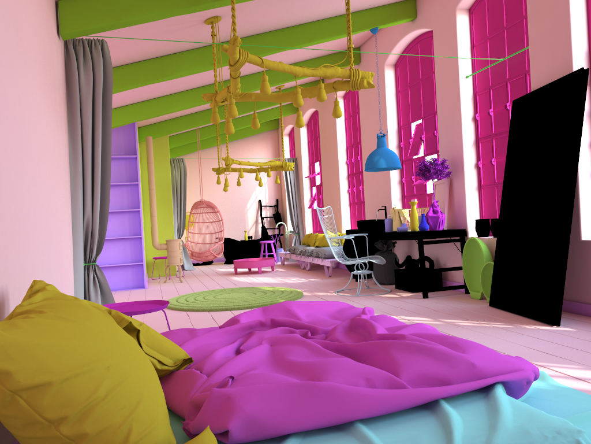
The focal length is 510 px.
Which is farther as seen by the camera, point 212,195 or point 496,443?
point 212,195

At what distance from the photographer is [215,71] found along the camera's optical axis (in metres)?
5.66

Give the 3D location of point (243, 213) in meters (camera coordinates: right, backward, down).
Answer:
(-1.53, -14.99, -0.42)

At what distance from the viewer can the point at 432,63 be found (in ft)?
24.3

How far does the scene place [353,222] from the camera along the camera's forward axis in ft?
34.9

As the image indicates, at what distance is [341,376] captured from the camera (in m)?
2.05

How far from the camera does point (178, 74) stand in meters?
6.43

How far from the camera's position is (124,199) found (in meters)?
9.14

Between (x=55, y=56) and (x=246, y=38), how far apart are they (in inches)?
123

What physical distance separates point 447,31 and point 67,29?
4.64 metres

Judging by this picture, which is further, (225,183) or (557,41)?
(225,183)

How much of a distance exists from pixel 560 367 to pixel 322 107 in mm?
8984

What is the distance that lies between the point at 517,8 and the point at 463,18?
2.85 ft

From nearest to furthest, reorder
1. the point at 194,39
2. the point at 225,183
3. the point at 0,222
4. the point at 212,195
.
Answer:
the point at 0,222 → the point at 194,39 → the point at 225,183 → the point at 212,195

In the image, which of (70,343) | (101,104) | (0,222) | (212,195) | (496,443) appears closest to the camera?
(70,343)

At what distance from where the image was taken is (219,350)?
2494mm

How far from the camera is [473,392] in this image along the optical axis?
2254mm

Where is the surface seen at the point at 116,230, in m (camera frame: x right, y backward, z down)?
(-3.19, -9.10, 0.04)

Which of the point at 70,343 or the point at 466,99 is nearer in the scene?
the point at 70,343

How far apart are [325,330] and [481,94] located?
4696 mm

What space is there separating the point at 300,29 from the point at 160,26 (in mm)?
2140

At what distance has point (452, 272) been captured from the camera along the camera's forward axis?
6846 millimetres

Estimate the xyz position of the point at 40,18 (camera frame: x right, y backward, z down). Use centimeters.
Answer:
(-174, -349, -142)
